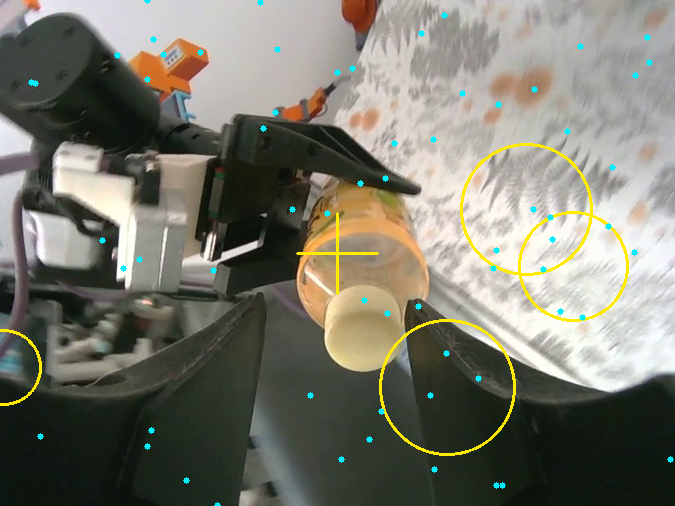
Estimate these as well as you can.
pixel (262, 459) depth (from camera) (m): 0.823
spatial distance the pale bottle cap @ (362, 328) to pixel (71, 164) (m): 0.133
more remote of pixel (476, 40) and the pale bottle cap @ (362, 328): pixel (476, 40)
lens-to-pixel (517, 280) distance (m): 0.469
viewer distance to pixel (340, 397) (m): 0.671
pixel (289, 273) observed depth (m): 0.272
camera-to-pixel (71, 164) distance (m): 0.165
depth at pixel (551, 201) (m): 0.451
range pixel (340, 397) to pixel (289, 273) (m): 0.459
